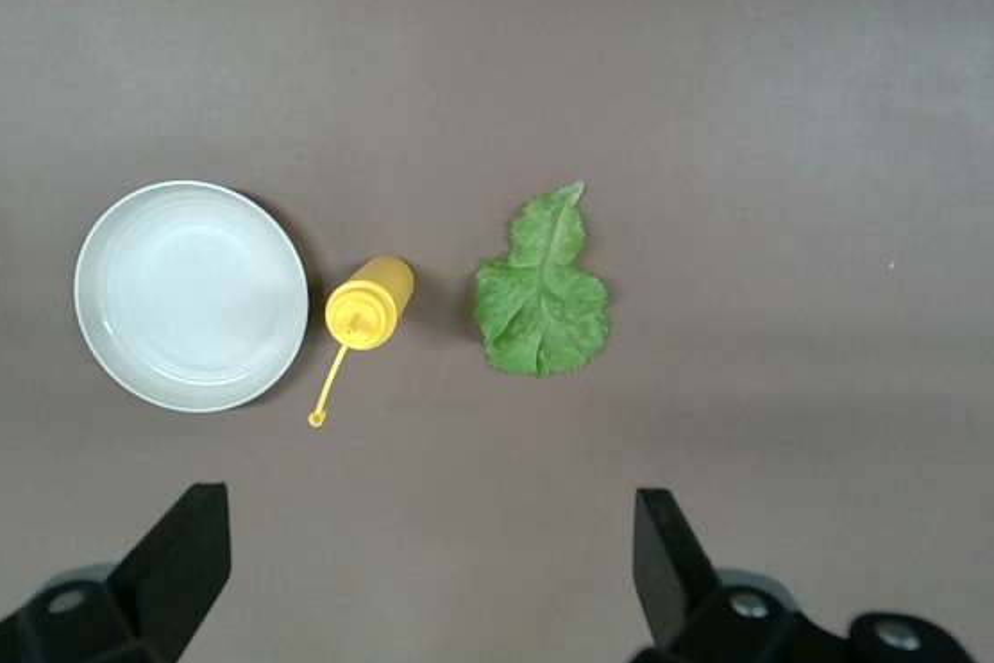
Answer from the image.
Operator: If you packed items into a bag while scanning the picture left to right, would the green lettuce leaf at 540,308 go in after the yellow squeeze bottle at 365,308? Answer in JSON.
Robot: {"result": "yes"}
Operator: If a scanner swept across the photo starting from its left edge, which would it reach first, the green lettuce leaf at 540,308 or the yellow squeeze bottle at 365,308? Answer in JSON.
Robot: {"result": "the yellow squeeze bottle"}
